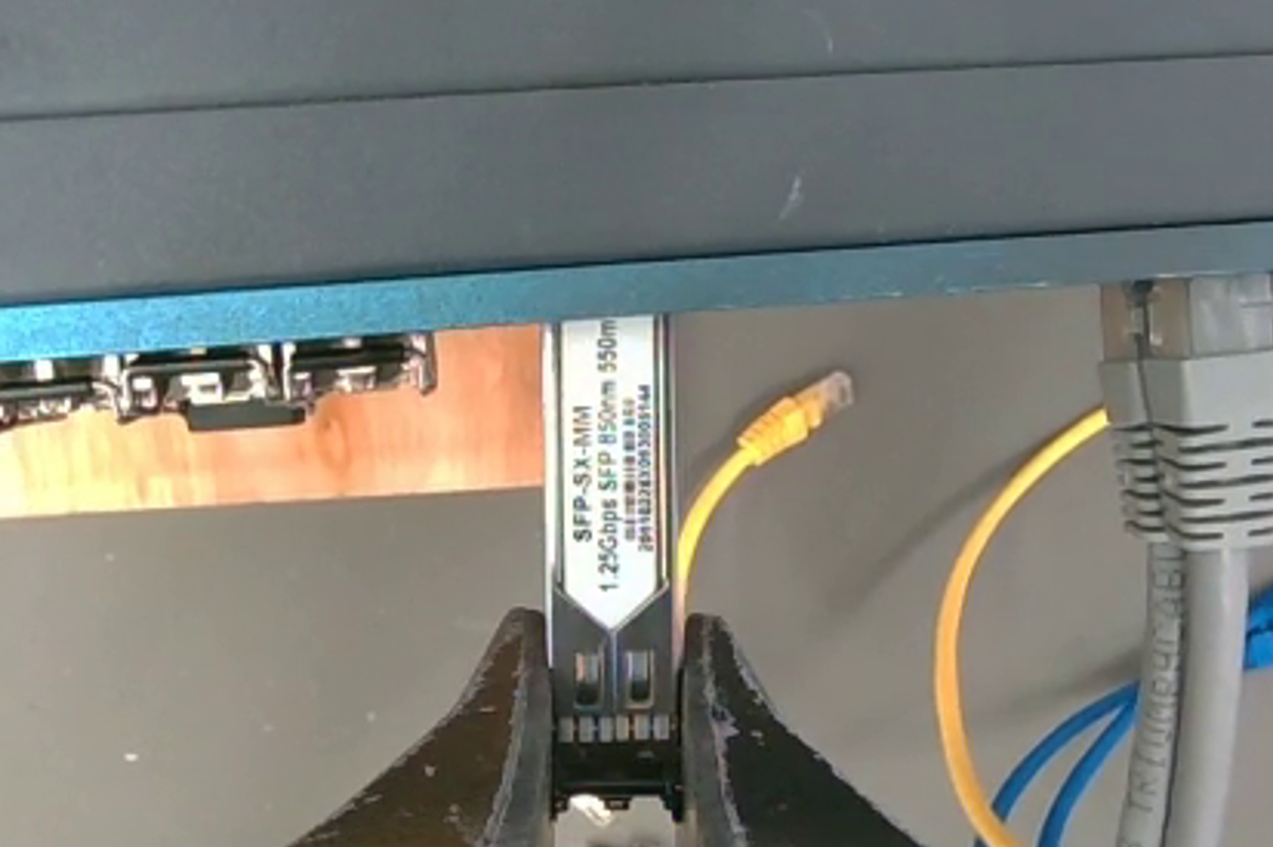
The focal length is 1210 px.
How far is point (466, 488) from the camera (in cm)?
39.5
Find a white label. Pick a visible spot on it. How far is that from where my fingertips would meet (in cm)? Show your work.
Where the fingertips would meet: pixel (628, 633), depth ≈ 14.9 cm
White label: pixel (608, 358), depth ≈ 12.2 cm
Ahead = object depth - fingertip depth = 12.2 - 14.9 = -2.7 cm
Right of the fingertips ≈ -0.1 cm
Down from the fingertips ≈ -3.1 cm
Total distance = √(ahead² + right² + down²) = √((-2.7)² + (-0.1)² + (-3.1)²) = 4.1 cm
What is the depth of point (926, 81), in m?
0.111
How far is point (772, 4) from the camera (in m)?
0.109
